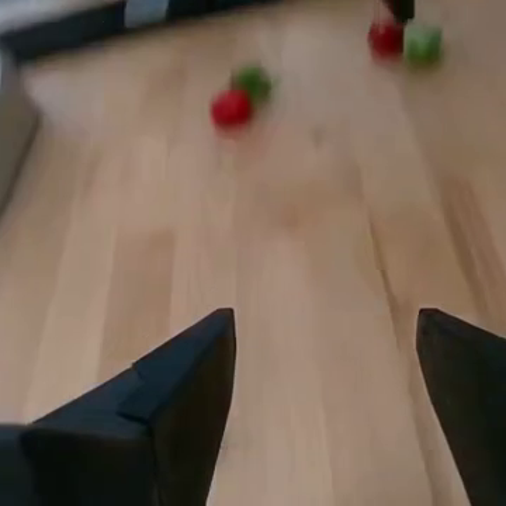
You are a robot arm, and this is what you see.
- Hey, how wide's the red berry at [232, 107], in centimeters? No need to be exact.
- 3 cm or so.
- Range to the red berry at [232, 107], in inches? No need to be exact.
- About 15 in.
